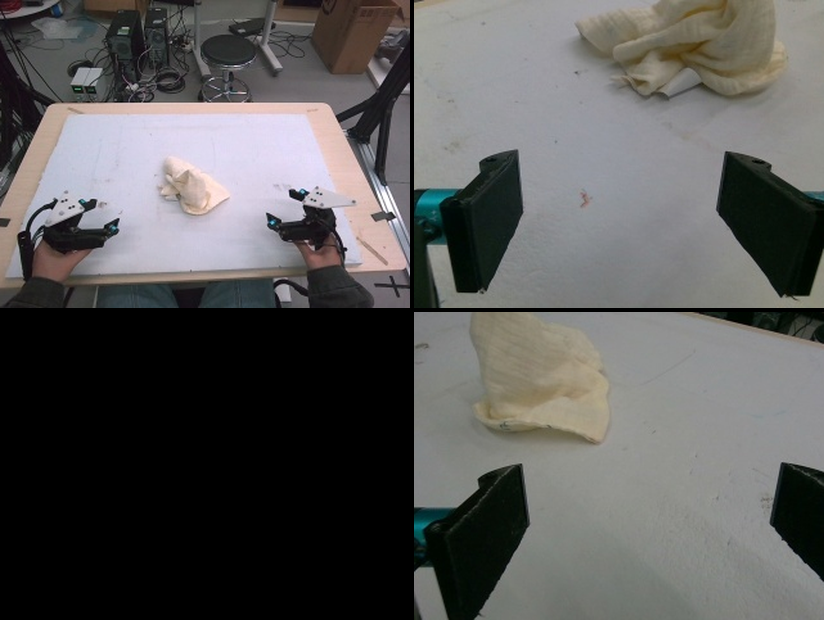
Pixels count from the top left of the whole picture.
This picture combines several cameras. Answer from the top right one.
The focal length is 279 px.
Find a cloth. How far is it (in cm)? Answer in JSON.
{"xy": [699, 49], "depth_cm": 24.5}
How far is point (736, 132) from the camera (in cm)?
21.5
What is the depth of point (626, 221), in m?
0.168
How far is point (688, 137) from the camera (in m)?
0.212
